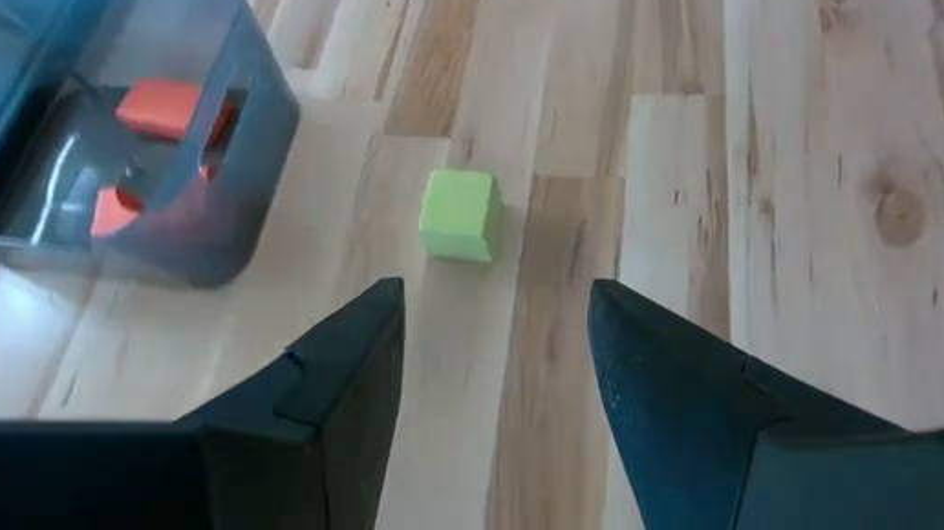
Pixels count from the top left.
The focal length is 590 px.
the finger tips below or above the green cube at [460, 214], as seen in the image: below
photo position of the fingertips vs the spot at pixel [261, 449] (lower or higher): higher
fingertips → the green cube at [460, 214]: 14.2 centimetres
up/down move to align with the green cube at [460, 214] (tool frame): 3.4 centimetres down
